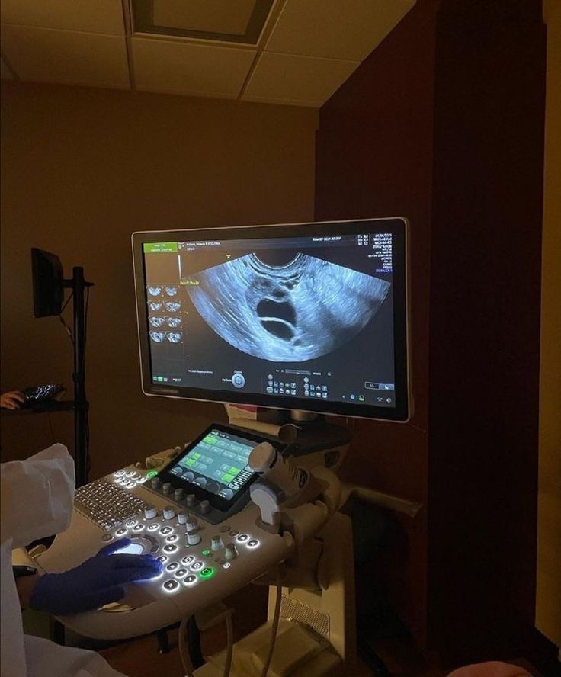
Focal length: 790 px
The direct distance between the ultrasound monitor at pixel (278, 316) and the ultrasound control panel at pixel (171, 537) works out to forty-nine centimetres.
The distance from the camera to the ultrasound control panel at pixel (171, 537) is one hundred thirty-three centimetres.
The blue glove at pixel (92, 581) has a depth from the camera of one hundred twenty-two centimetres.
Taking its longest dimension, the ultrasound monitor at pixel (278, 316) measures about fifty-four centimetres.
The picture puts the ultrasound monitor at pixel (278, 316) at a depth of one hundred fifty-eight centimetres.
